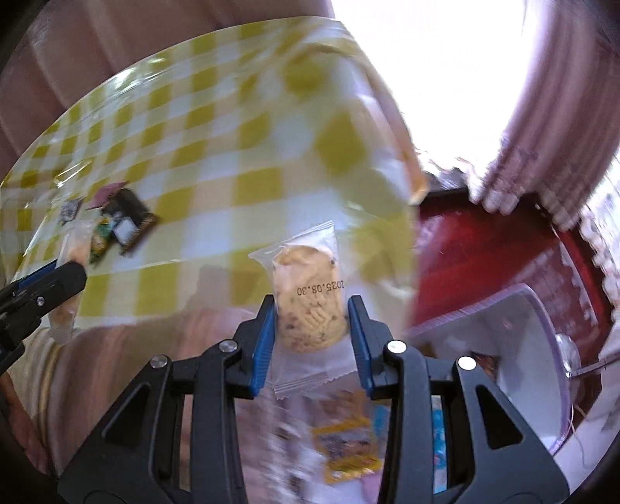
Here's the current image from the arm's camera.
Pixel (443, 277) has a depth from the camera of 86 cm.
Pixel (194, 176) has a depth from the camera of 29 cm.
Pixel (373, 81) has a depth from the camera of 22 cm.
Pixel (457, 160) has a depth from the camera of 93 cm.
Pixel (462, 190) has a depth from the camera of 96 cm.
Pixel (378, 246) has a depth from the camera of 20 cm.
